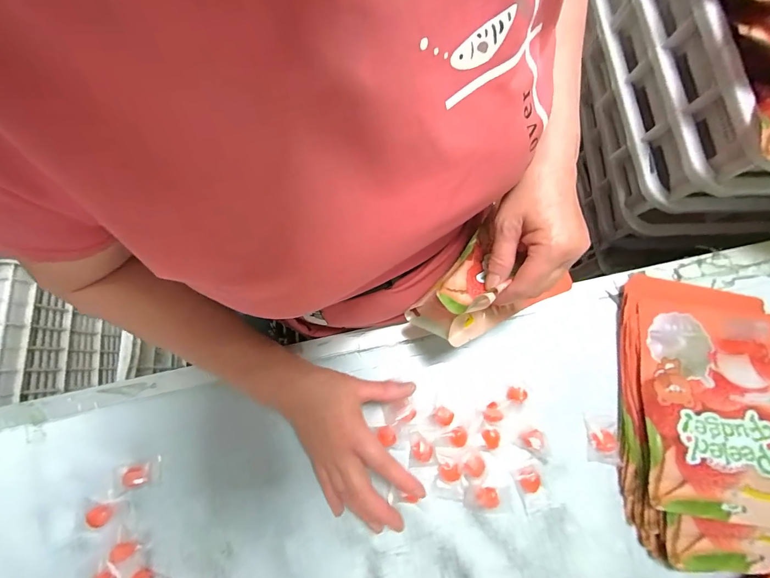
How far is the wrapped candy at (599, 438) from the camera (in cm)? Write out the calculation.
Opposite edges: (599, 415), (603, 463)
Physical size ≈ 5.4 cm
Apparent size = √((603 - 599)² + (463 - 415)²) = 48 px
Focal length ≈ 340 px
Depth = focal length · physical size / apparent size = 340 · 5.4 / 48 = 38.3 cm
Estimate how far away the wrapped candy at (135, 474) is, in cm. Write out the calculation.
Opposite edges: (108, 493), (161, 472)
Physical size ≈ 6.1 cm
Apparent size = √((161 - 108)² + (493 - 472)²) = 57 px
Depth = focal length · physical size / apparent size = 340 · 6.1 / 57 = 36.4 cm
